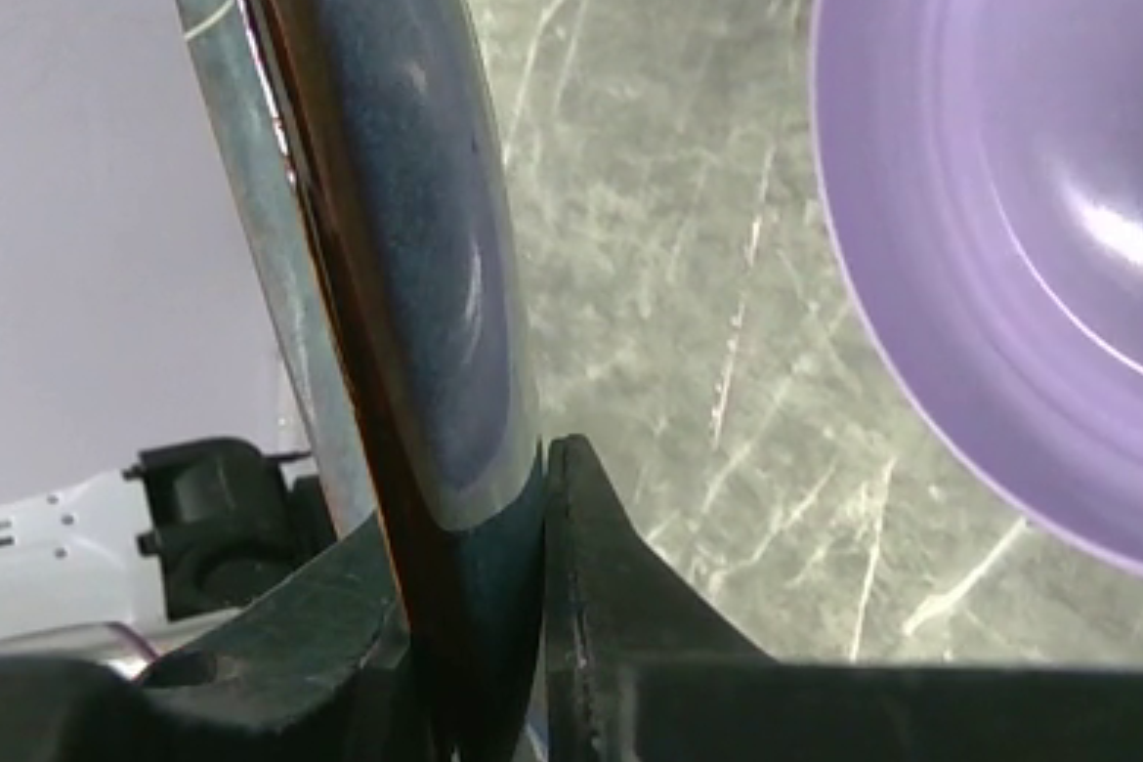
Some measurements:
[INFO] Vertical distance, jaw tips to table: 16 cm.
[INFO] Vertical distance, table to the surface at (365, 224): 20 cm.
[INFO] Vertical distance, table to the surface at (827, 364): 0 cm.
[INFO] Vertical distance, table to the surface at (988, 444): 2 cm.
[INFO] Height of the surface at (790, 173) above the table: 0 cm.
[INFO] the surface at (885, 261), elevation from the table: 2 cm.
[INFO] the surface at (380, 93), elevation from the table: 20 cm.
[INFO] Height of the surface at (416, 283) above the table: 19 cm.
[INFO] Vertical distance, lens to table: 22 cm.
